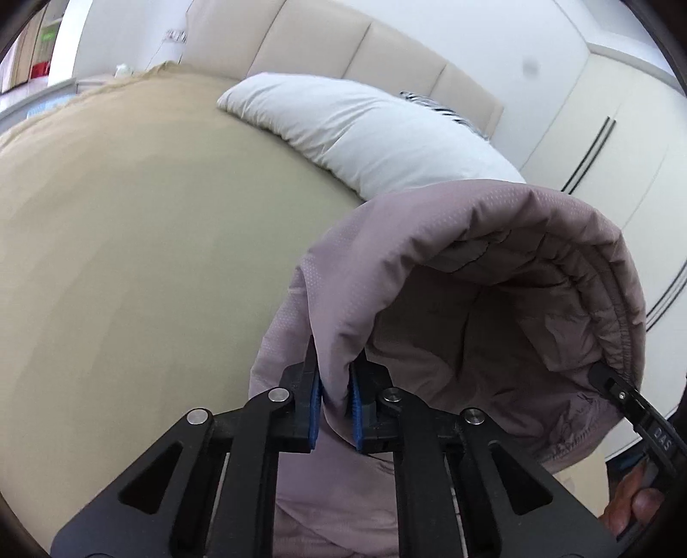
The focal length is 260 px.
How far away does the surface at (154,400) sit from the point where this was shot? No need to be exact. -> around 15 cm
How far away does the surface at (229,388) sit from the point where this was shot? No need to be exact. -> around 19 cm
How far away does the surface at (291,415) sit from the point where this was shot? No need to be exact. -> around 7 cm
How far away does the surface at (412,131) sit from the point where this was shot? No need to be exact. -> around 42 cm
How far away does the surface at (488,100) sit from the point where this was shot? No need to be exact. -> around 112 cm
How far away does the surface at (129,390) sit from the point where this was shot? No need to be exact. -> around 14 cm
